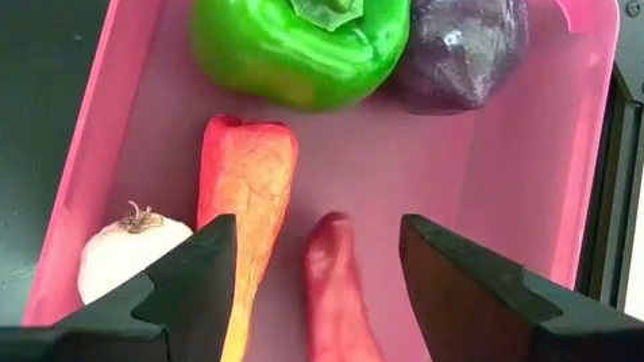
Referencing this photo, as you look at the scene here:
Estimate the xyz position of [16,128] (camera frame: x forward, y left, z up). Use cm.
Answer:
(16.9, 12.5, 2.1)

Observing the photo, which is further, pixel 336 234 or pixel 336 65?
pixel 336 234

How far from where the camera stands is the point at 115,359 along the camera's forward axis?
45 millimetres

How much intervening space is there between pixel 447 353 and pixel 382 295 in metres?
0.136

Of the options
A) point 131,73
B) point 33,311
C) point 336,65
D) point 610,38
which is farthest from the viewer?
point 610,38

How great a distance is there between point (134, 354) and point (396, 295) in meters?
0.187

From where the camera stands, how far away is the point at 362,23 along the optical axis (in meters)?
0.139

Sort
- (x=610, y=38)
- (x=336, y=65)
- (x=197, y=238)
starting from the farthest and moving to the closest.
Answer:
1. (x=610, y=38)
2. (x=336, y=65)
3. (x=197, y=238)

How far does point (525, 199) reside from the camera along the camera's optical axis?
0.667ft

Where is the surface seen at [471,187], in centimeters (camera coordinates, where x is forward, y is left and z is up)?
(23.3, -7.7, -0.3)

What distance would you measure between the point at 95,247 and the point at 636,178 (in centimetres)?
28.6

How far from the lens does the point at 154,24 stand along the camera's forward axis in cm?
17.9

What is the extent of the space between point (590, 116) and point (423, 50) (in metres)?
0.080

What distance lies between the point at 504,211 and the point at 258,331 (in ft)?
0.414

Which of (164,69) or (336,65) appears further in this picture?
(164,69)

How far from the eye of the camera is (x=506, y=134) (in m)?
0.222

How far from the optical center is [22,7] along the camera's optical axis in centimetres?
16.8

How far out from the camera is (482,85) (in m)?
0.177

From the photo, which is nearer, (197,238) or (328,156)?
(197,238)

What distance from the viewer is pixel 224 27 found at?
5.23 inches

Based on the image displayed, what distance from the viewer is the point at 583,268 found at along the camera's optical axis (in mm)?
260

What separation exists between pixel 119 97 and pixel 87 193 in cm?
3.7

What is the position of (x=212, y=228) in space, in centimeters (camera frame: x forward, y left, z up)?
(9.5, 2.4, -1.0)
